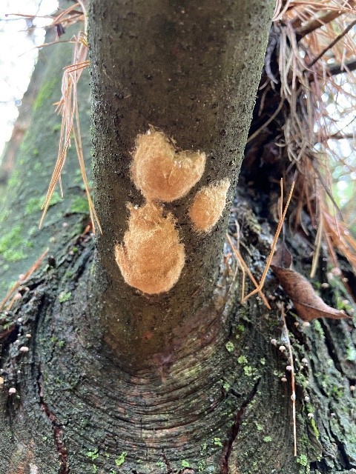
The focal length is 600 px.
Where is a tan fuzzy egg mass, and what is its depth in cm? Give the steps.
Position in the image: (150, 250)
Edge pixels: (148, 202), (153, 294)
Apparent span = sqrt((153 - 148)**2 + (294 - 202)**2) = 92 px
Physical span ~ 3.8 cm
Depth = focal length * physical span / apparent span = 600 * 3.8 / 92 = 24.8 cm
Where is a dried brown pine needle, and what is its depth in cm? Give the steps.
Position in the image: (274, 244)
Edge pixels: (242, 302), (293, 182)
Apparent span = sqrt((293 - 242)**2 + (302 - 182)**2) = 130 px
Physical span ~ 6.4 cm
Depth = focal length * physical span / apparent span = 600 * 6.4 / 130 = 29.5 cm
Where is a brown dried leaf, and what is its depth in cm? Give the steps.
Position in the image: (305, 295)
Edge pixels: (271, 265), (342, 318)
Apparent span = sqrt((342 - 271)**2 + (318 - 265)**2) = 89 px
Physical span ~ 4.5 cm
Depth = focal length * physical span / apparent span = 600 * 4.5 / 89 = 30.3 cm
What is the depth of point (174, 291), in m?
0.264
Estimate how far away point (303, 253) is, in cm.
35.0
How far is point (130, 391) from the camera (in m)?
0.278
